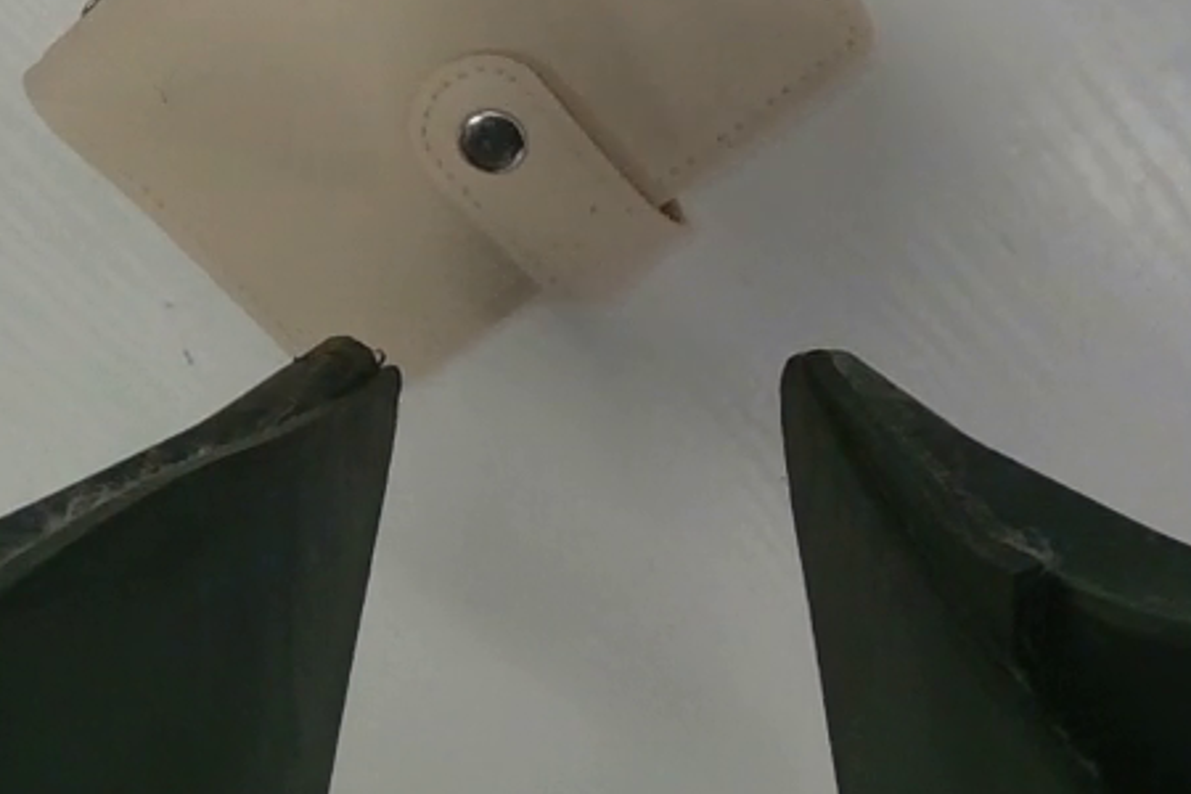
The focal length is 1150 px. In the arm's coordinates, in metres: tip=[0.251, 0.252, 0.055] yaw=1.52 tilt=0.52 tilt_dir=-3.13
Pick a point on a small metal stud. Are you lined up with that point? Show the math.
Small metal stud: pixel (490, 144)
Where the gripper would land: (593, 274)
Gap right in the image ≈ -0.015 m
Gap up in the image ≈ 0.021 m
Image right, in the arm's axes = (cos(yaw), sin(yaw)) = (cos(1.52), sin(1.52)) = (0.051, 0.999)
Image up, in the arm's axes = (-sin(yaw), cos(yaw)) = (-0.999, 0.051)
Move = gap right × image right + gap up × image up = -0.015 × (0.051, 0.999) + 0.021 × (-0.999, 0.051) = (-0.022, -0.014) m
New position = tip + move = (0.251, 0.252) + (-0.022, -0.014) = (0.229, 0.238) m
Distance to move = √((-0.022)² + (-0.014)²) = 0.026 m
Lined up (within 0.02 m)? 0.026 ≥ 0.02, so no
